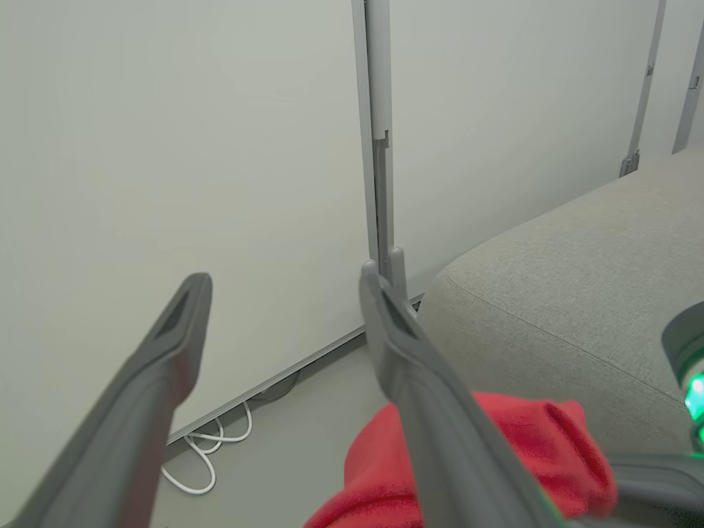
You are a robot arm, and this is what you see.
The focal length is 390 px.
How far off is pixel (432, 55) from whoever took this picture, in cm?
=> In this image, the depth of pixel (432, 55) is roughly 77.6 centimetres.
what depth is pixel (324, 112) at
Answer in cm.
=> The distance between the lens and pixel (324, 112) is 67.4 centimetres.
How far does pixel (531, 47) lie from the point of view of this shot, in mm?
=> The z-distance from the camera to pixel (531, 47) is 951 millimetres.
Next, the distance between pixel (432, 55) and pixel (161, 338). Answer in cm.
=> The segment joining pixel (432, 55) and pixel (161, 338) has a length of 84.2 centimetres.
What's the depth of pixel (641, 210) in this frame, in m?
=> Along the camera's viewing axis, pixel (641, 210) is 0.684 metres out.
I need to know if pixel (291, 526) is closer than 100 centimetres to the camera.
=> yes
